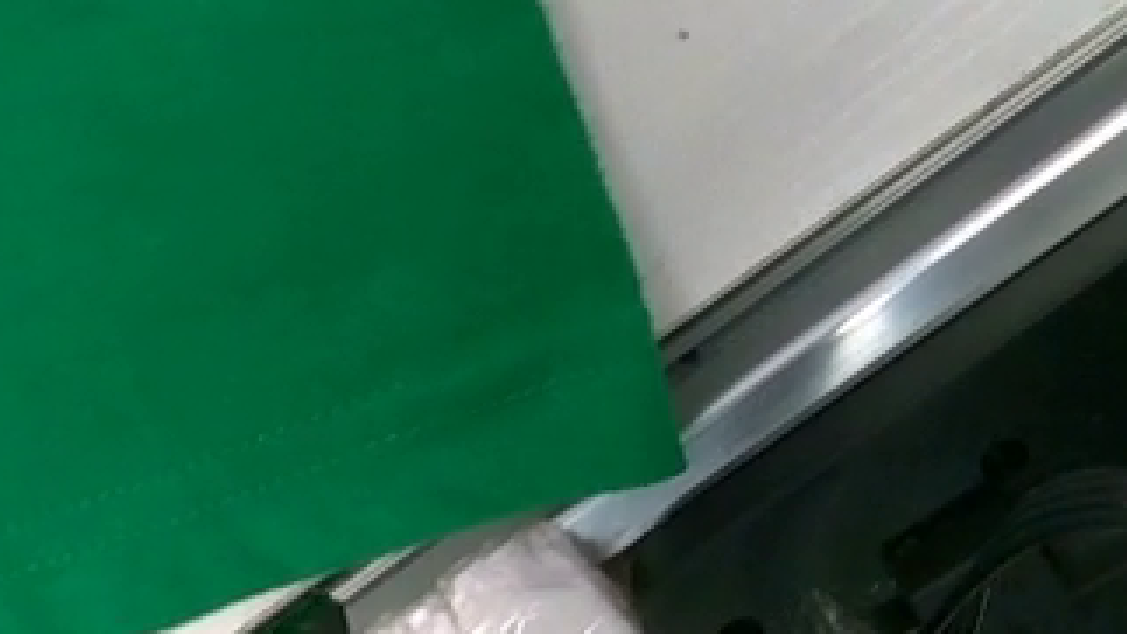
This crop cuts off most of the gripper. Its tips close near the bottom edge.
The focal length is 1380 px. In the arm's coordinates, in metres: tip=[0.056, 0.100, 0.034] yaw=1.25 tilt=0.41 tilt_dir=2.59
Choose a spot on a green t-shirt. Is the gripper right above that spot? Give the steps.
Green t-shirt: at (29, 225)
Where the gripper would land: (559, 483)
Gap right in the picture ≈ -0.058 m
Gap up in the picture ≈ 0.035 m
Picture right, in the arm's axes = (cos(yaw), sin(yaw)) = (cos(1.25), sin(1.25)) = (0.315, 0.949)
Picture up, in the arm's axes = (-sin(yaw), cos(yaw)) = (-0.949, 0.315)
Move = gap right × picture right + gap up × picture up = -0.058 × (0.315, 0.949) + 0.035 × (-0.949, 0.315) = (-0.051, -0.044) m
Target = tip + move = (0.056, 0.100) + (-0.051, -0.044) = (0.005, 0.056) m
Length of the move = √((-0.051)² + (-0.044)²) = 0.067 m
Lined up (within 0.02 m)? 0.067 ≥ 0.02, so no
